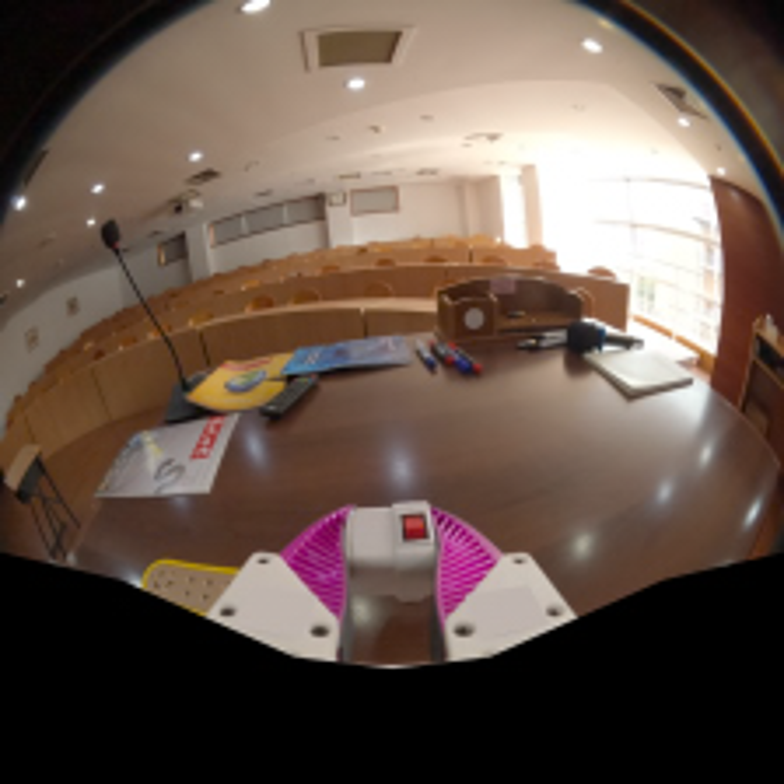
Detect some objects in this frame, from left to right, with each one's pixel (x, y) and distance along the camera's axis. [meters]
1. black microphone: [180, 407], 0.519 m
2. white magazine: [187, 456], 0.403 m
3. yellow book: [236, 386], 0.616 m
4. black remote control: [295, 390], 0.541 m
5. blue magazine: [376, 351], 0.710 m
6. wooden desk organizer: [502, 306], 0.788 m
7. black microphone: [582, 337], 0.603 m
8. white notebook: [638, 372], 0.479 m

